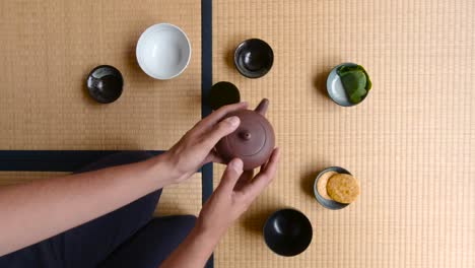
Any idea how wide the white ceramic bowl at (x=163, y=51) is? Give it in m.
0.121 metres.

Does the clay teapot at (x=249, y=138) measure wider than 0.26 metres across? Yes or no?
No.

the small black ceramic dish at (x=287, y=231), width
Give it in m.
0.101 metres.

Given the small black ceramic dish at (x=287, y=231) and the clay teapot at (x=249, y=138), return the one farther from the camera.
The small black ceramic dish.

